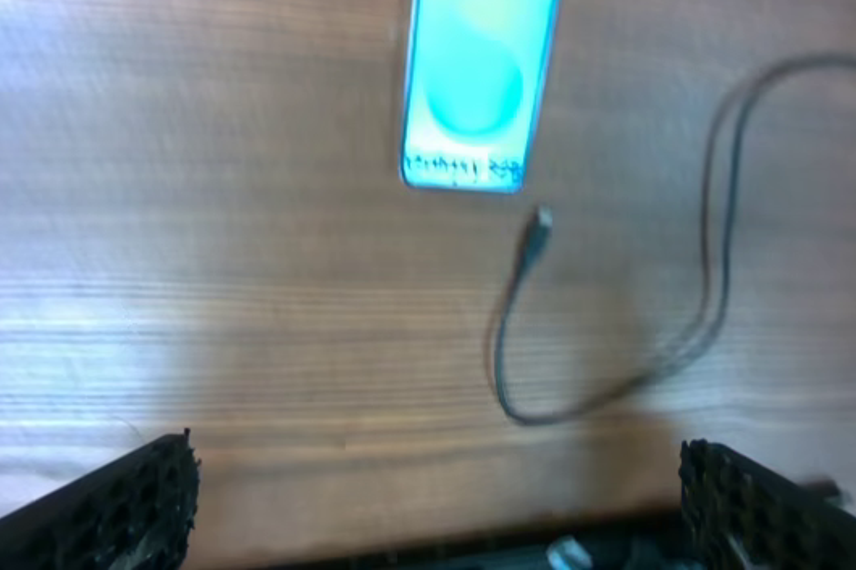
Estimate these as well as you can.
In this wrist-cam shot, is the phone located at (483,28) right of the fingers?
yes
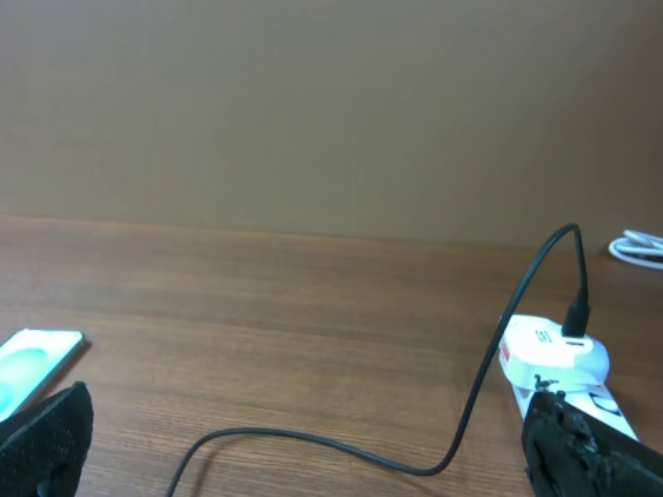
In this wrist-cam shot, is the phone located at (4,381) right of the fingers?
no
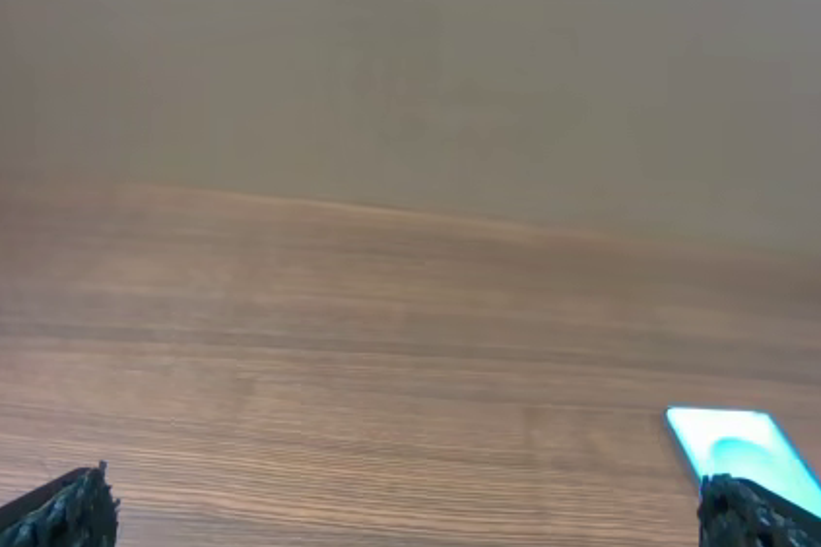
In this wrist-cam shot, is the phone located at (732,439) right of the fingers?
yes
